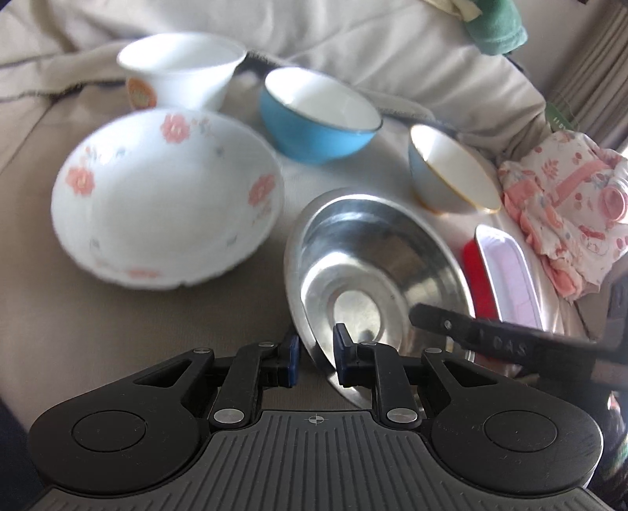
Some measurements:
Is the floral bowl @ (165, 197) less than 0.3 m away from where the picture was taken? yes
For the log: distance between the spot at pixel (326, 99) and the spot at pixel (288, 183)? Looks like 13.7 cm.
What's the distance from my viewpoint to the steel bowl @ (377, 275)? It's roughly 22.0 cm from the lens.
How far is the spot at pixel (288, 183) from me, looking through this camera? The camera is 28.4 cm from the spot at pixel (288, 183).
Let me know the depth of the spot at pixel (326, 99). Around 32.7 cm.
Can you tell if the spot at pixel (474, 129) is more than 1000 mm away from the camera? no
